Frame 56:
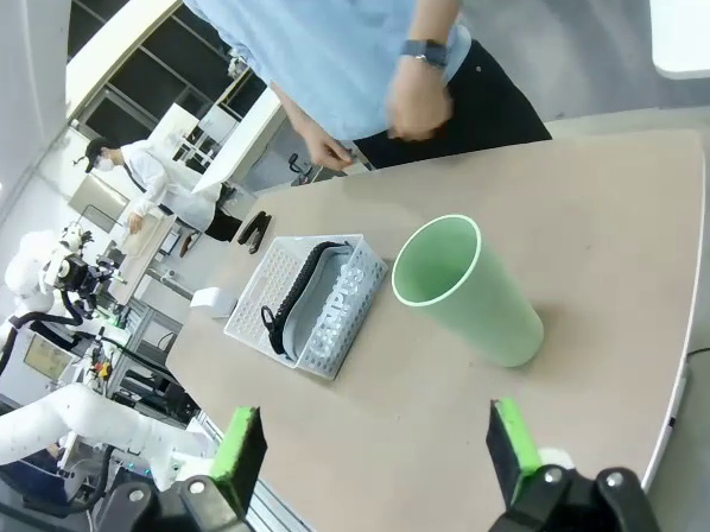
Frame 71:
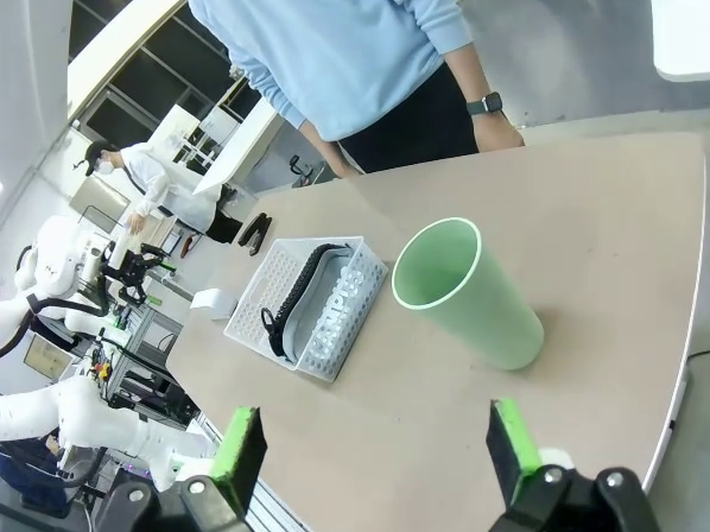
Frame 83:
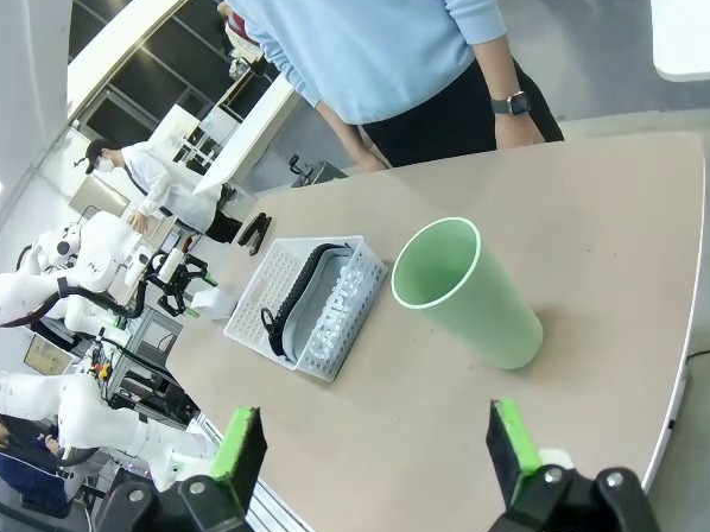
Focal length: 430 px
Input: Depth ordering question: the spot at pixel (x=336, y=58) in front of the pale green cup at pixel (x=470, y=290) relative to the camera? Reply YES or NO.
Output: NO
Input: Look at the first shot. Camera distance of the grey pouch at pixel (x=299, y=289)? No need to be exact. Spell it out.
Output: Five hundred eighty-eight millimetres
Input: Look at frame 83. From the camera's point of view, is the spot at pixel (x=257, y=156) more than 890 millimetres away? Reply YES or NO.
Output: YES
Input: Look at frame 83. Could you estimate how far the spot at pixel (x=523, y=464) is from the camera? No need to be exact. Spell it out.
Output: One hundred seven millimetres
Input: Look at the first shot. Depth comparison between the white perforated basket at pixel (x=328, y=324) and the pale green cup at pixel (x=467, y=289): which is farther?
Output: The white perforated basket
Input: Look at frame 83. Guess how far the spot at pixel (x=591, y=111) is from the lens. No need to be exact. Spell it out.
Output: One thousand six hundred forty-seven millimetres
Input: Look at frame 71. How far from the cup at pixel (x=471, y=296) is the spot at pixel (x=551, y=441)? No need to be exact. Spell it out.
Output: One hundred sixty-five millimetres
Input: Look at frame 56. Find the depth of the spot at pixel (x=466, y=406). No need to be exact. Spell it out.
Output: Four hundred twenty-four millimetres
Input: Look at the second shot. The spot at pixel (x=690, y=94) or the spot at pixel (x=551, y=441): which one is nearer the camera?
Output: The spot at pixel (x=551, y=441)
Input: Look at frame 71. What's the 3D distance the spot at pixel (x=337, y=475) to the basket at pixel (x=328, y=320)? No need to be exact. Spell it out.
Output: Two hundred five millimetres
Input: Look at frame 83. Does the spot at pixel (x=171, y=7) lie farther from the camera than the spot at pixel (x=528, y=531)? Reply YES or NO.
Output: YES
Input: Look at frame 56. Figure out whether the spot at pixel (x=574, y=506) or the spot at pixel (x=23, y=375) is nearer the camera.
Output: The spot at pixel (x=574, y=506)
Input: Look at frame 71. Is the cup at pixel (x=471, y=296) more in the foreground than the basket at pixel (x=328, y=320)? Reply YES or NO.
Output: YES
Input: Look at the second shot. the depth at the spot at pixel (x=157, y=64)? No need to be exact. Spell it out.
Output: Five thousand thirty-eight millimetres
